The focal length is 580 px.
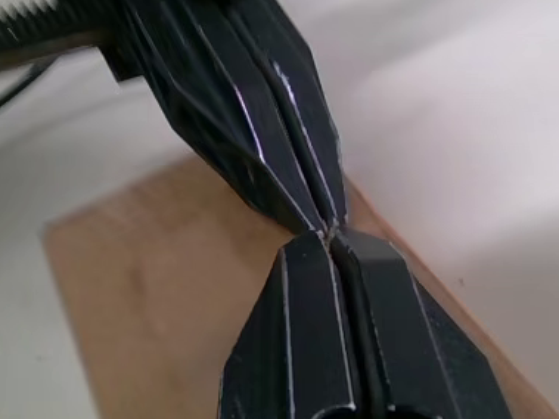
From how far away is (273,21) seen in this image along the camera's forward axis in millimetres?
119

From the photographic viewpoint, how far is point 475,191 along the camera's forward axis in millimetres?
199

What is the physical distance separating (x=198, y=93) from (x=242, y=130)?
0.48 inches

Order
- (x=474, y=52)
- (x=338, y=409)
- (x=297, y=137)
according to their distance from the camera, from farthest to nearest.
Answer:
(x=474, y=52) → (x=297, y=137) → (x=338, y=409)

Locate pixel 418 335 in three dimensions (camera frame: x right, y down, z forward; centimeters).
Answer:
(1.6, 1.4, 6.6)

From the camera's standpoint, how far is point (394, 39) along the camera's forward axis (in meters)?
0.259

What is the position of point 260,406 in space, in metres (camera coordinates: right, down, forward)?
(-0.002, 0.021, 0.060)

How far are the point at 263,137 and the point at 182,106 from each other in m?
0.019

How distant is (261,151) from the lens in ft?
0.347

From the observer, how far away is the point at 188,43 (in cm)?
11.5

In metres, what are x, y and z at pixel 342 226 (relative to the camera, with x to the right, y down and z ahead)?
(0.011, 0.003, 0.106)

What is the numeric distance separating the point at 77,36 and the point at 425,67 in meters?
0.151

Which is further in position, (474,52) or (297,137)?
(474,52)

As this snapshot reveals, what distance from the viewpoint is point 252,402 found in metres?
0.061

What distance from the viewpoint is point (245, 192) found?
4.54 inches

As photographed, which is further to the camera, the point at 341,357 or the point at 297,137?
the point at 297,137

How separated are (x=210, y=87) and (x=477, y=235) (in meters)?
0.112

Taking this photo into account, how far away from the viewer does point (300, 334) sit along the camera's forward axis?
0.066m

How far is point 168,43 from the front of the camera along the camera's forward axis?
0.383 ft

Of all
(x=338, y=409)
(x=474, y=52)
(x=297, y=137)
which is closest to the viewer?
(x=338, y=409)

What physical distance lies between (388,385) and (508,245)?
137mm

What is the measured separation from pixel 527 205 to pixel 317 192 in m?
0.112
